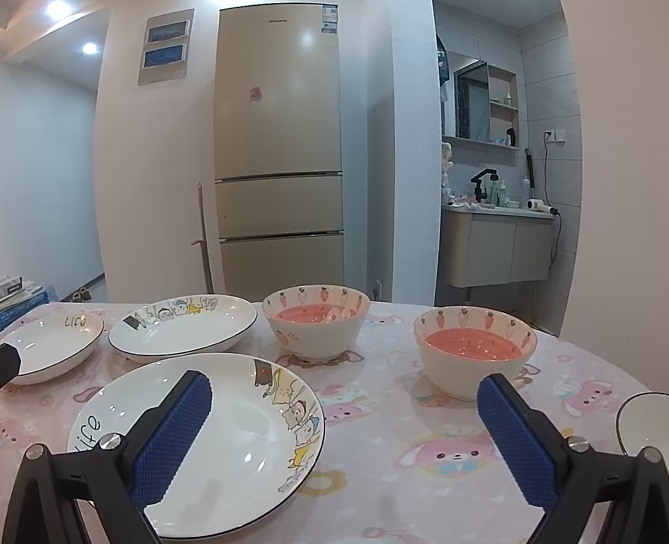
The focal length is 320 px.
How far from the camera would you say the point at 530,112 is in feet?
5.67

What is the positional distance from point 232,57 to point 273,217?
0.72 m

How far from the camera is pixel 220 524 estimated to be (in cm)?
13.3

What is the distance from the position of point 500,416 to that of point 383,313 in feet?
1.28

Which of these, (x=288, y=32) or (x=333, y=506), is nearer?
(x=333, y=506)

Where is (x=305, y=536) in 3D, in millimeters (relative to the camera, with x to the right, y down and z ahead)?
(-18, 154, 137)

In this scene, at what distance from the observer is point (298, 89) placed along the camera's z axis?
1127mm

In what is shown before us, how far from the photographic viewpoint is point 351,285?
1945 mm

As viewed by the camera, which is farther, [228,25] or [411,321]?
[228,25]

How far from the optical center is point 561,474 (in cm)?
4.9

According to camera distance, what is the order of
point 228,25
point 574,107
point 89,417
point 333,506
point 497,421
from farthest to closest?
point 574,107, point 228,25, point 89,417, point 333,506, point 497,421

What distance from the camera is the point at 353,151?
173.1 centimetres

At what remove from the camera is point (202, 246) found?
4.741 feet

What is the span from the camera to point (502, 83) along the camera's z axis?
166.5 centimetres

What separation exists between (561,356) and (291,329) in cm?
32.8

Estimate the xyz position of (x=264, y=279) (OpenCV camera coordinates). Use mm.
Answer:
(-295, 29, 1309)

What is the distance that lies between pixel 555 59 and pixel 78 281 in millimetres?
4658
